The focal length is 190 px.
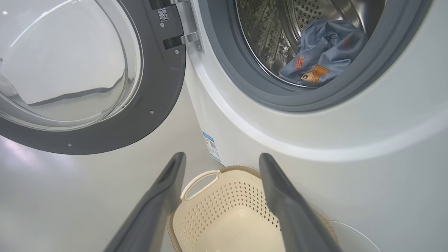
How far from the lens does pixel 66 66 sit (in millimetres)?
350

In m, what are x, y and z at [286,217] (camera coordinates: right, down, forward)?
(0.023, 0.034, 0.068)

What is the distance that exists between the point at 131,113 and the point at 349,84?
43.5 cm

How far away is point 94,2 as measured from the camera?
1.085 ft

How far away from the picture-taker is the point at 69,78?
1.183 ft

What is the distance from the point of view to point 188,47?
466 mm

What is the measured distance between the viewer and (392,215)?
24.1cm

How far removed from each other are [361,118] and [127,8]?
0.436 meters

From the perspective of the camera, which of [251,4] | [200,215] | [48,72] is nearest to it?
[48,72]

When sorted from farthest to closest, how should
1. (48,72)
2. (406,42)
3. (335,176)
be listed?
1. (48,72)
2. (335,176)
3. (406,42)

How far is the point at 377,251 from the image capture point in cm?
28.6

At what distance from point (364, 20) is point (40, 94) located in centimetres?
77.6

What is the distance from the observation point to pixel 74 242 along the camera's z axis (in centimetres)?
48.5

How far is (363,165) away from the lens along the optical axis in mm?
246

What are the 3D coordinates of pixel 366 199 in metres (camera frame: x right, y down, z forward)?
(0.204, 0.106, 0.263)

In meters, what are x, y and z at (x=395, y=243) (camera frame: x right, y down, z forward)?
(0.249, 0.170, 0.254)

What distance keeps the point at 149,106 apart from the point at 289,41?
501mm

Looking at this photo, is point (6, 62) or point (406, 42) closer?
point (406, 42)

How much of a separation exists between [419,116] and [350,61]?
16.9 centimetres

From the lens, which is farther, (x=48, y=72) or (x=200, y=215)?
(x=200, y=215)

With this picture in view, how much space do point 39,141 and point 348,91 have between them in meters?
0.598

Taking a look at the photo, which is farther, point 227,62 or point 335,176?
point 227,62

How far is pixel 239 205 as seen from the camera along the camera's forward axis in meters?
0.524
